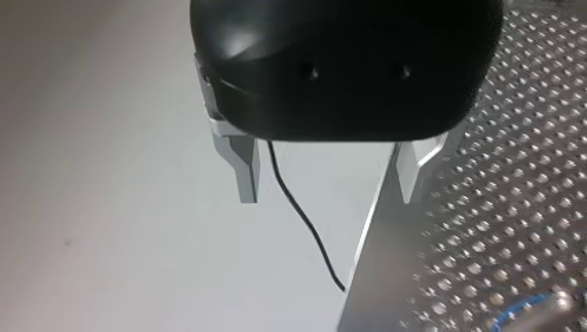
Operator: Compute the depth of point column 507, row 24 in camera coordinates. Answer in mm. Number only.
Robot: 472
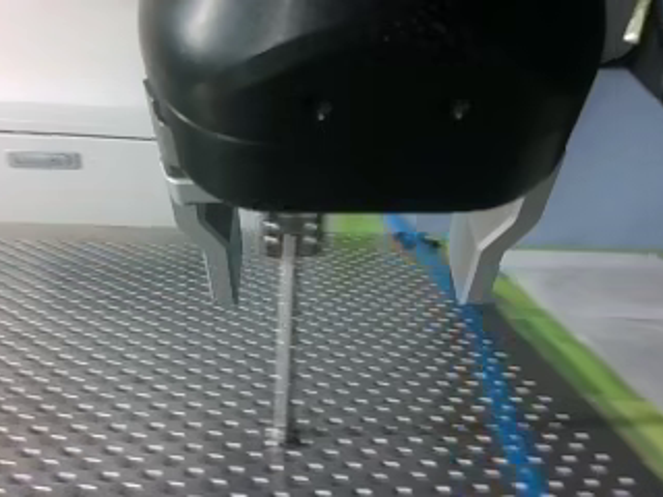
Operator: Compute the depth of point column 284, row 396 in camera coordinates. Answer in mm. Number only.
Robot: 330
